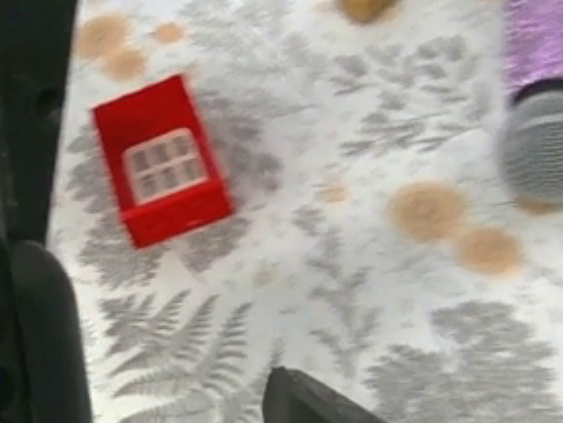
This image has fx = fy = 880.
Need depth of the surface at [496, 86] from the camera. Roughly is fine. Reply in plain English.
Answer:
The surface at [496, 86] sits about 564 mm away.
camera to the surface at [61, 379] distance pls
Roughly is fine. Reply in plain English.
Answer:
Roughly 196 mm.
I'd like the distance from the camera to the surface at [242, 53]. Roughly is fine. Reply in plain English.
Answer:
Maybe 615 mm.
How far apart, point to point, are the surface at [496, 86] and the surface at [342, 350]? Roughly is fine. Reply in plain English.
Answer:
190 mm or so.
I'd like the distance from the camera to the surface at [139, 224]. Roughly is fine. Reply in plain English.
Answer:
Its depth is about 518 mm.
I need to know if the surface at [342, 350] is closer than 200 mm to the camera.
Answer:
no
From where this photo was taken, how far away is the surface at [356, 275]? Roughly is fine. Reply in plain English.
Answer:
It's 505 mm away.
